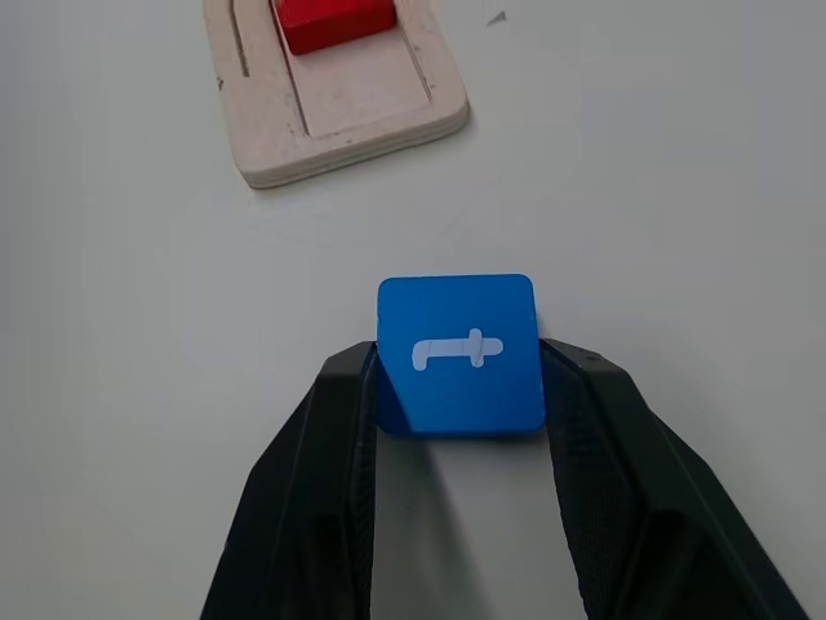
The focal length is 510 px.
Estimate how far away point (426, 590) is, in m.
0.093
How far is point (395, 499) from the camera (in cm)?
10.0
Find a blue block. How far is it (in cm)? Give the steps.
Pixel: (457, 335)
Edges: (378, 355), (538, 355)
Size in pixels = 538 - 378 = 160 px
True size ~ 2.9 cm
Depth = focal length * true size / size in pixels = 510 * 2.9 / 160 = 9.2 cm
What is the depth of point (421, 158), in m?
0.128
